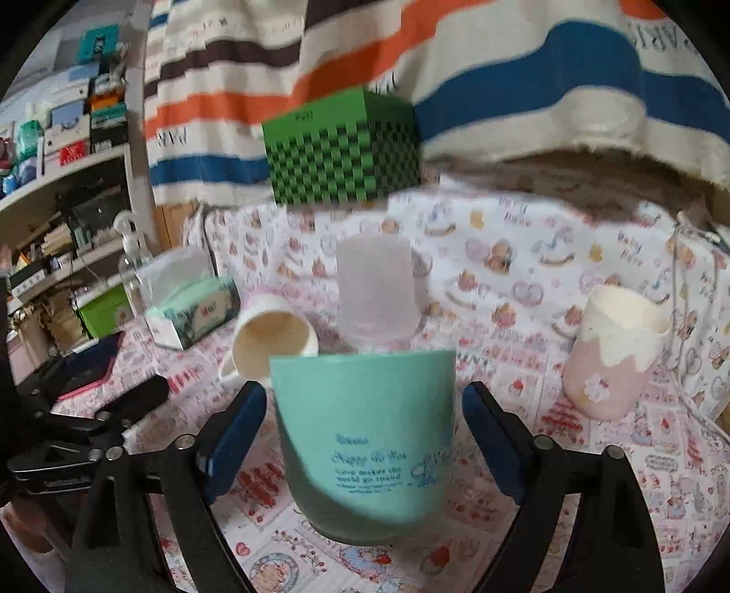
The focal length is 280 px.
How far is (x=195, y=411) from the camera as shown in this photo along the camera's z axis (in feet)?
0.731

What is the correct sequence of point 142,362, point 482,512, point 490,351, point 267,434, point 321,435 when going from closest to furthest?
point 321,435 → point 482,512 → point 267,434 → point 490,351 → point 142,362

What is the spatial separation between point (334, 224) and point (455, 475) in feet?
1.063

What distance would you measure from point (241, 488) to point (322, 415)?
5.68 inches

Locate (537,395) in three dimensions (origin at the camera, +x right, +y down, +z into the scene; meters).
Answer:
(0.153, 0.078, 0.208)

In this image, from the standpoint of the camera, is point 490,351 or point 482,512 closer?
point 482,512

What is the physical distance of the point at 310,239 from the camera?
15.87 inches

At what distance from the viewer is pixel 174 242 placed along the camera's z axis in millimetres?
1190

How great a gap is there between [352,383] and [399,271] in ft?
0.734

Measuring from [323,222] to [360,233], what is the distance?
0.064 meters

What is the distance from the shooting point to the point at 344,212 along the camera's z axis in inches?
13.71

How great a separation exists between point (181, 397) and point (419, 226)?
1.062 feet

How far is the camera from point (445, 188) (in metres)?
0.335

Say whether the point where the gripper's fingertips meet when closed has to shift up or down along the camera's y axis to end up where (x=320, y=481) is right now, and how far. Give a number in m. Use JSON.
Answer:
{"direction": "down", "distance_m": 0.022}

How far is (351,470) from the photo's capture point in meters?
0.078

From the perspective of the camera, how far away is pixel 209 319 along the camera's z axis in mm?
356

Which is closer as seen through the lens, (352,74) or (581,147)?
(581,147)

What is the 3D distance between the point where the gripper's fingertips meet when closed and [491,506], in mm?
119

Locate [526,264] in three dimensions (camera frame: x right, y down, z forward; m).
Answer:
(0.167, -0.045, 0.255)

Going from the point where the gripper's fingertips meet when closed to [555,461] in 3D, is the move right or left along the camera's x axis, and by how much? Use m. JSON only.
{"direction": "right", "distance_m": 0.054}

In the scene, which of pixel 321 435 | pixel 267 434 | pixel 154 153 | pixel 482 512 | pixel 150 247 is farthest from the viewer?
pixel 150 247

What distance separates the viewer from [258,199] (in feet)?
1.519

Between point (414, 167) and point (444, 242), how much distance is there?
140 millimetres

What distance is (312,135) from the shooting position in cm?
29.0

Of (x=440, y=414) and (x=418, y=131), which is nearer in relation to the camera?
(x=440, y=414)

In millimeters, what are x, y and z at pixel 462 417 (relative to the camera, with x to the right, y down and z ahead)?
(78, 88, 204)

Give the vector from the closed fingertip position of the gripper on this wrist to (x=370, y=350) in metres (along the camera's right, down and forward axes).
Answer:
(0.004, 0.008, 0.168)
